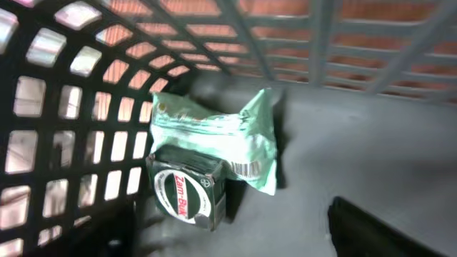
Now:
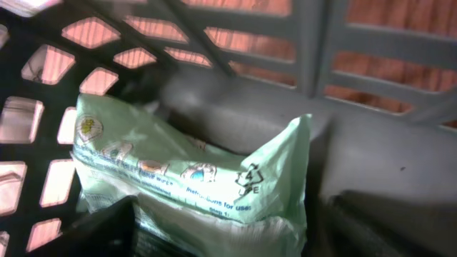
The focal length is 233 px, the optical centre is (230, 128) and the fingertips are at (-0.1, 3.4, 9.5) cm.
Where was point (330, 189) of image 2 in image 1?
[287, 127]
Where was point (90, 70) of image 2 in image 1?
[155, 80]
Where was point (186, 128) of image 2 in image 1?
[208, 106]
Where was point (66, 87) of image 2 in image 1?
[143, 90]
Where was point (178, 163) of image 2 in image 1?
[211, 116]
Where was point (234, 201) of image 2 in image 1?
[238, 127]
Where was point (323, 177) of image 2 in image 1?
[283, 121]
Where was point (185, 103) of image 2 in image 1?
[205, 92]
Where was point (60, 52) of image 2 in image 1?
[144, 72]
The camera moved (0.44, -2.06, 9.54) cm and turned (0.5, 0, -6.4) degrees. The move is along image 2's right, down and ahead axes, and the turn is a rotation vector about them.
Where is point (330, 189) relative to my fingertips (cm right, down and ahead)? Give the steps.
Same point in image 1: (287, 127)
Lens distortion: small
Corrected for the turn = (287, 127) rotated by (-0.5, 0, 6.4) degrees = (287, 135)
Shift in y = 135 − 189 = -54 px
Pixels from centre = 135 − 128 = 7 px
Depth = (focal length × move down − pixels from centre × move ahead) / shift = (233 × (-2.06) − 7 × 9.54) / (-54) = (-479.98 − 66.78) / (-54) = -546.76 / (-54) = 10.1 cm
Right of the camera = (x − centre x) × depth / focal length = (330 − 230) × 10.1 / 233 = 4.3 cm
Down from the camera = (y − centre y) × depth / focal length = (189 − 128) × 10.1 / 233 = 2.6 cm
From the fingertips = (right, down, depth) − fingertips = (4.3, 2.6, 10.1) − (-0.1, 3.4, 9.5) = (4.4, -0.8, 0.6) cm
Between the fingers? maybe
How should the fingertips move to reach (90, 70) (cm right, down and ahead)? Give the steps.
Same point in image 1: (155, 80)
Lens distortion: small
Corrected for the turn = (155, 80) rotated by (-0.5, 0, 6.4) degrees = (161, 74)
Shift in x = 161 − 90 = 71 px
Pixels from centre = 161 − 230 = -69 px
Depth = (focal length × move right − pixels from centre × move ahead) / shift = (233 × 0.44 − (-69) × 9.54) / 71 = (102.52 − (-658.26)) / 71 = 760.78 / 71 = 10.7 cm
Right of the camera = (x − centre x) × depth / focal length = (90 − 230) × 10.7 / 233 = -6.4 cm
Down from the camera = (y − centre y) × depth / focal length = (70 − 128) × 10.7 / 233 = -2.7 cm
From the fingertips = (right, down, depth) − fingertips = (-6.4, -2.7, 10.7) − (-0.1, 3.4, 9.5) = (-6.3, -6.1, 1.2) cm
Between the fingers? no
